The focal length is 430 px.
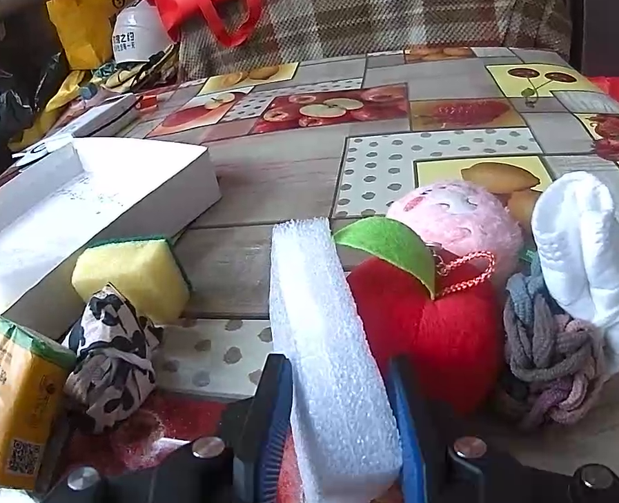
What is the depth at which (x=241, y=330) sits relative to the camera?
0.207 m

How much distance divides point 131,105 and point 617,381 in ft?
2.113

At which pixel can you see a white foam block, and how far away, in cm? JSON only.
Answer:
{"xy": [334, 363], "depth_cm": 10.5}

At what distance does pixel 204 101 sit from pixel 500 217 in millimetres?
492

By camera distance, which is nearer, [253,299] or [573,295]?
[573,295]

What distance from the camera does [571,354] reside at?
0.379 ft

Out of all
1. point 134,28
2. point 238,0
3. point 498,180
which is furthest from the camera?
point 134,28

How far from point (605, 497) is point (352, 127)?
0.362m

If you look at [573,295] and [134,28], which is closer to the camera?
[573,295]

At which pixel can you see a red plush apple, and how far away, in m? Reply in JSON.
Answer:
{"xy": [434, 328], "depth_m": 0.126}

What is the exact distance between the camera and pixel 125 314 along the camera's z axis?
182mm

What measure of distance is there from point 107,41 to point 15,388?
1018 mm

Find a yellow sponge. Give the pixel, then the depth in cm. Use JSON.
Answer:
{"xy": [134, 273], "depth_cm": 20.0}

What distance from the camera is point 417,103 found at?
0.404 m

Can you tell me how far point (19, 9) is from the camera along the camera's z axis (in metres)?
0.881

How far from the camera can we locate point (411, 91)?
43.5cm

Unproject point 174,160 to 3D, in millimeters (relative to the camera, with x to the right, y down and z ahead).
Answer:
(-106, -71, 317)

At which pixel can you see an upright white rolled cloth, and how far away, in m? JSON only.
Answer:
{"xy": [593, 266], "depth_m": 0.111}

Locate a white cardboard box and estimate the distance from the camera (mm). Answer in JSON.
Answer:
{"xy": [68, 218], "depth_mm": 349}

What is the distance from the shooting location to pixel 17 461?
13.5 centimetres

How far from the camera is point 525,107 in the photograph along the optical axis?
1.163 ft

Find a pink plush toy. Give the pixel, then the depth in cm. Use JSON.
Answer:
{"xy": [455, 218], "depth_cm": 17.9}

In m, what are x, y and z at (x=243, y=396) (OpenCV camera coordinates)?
(-0.029, 0.062, 0.175)
